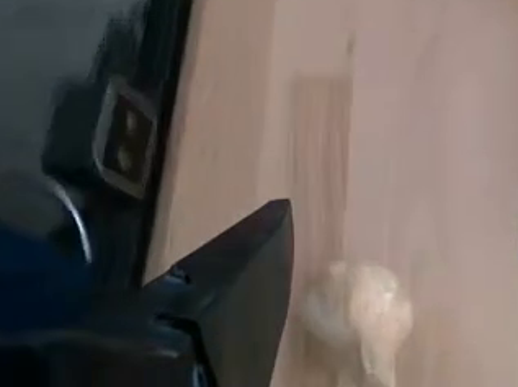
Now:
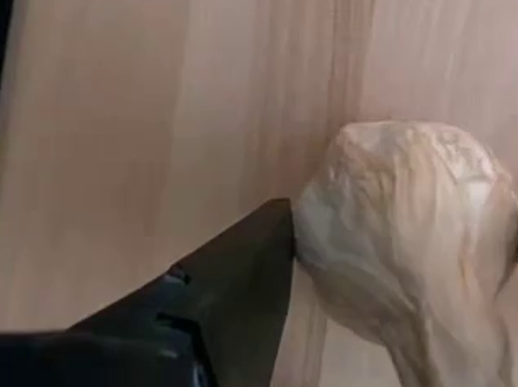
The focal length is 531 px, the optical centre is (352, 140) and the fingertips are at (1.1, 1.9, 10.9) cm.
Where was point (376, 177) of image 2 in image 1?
[343, 287]
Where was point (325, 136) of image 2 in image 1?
[324, 270]
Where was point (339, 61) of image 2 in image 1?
[329, 229]
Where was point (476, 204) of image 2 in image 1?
[386, 302]
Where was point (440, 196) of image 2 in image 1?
[371, 297]
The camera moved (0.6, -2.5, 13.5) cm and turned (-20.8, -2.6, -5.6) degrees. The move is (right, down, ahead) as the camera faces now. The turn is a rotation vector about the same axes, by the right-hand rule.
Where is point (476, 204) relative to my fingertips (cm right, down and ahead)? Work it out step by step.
In image 1: (386, 302)
Lens distortion: small
With the camera's turn undone = (386, 302) rotated by (20.8, 2.6, 5.6) degrees = (402, 108)
Shift in y = 108 - 204 = -96 px
Pixels from centre = 108 - 140 = -32 px
Depth = (focal length * move down - pixels from centre * move ahead) / shift = (531 * (-2.5) - (-32) * 13.5) / (-96) = (-1327.5 - (-432)) / (-96) = -895.5 / (-96) = 9.3 cm
Right of the camera = (x - centre x) * depth / focal length = (476 - 352) * 9.3 / 531 = 2.2 cm
Down from the camera = (y - centre y) * depth / focal length = (204 - 140) * 9.3 / 531 = 1.1 cm
Offset = (right, down, depth) - fingertips = (2.2, 1.1, 9.3) - (1.1, 1.9, 10.9) = (1.1, -0.8, -1.6) cm
Between the fingers? maybe
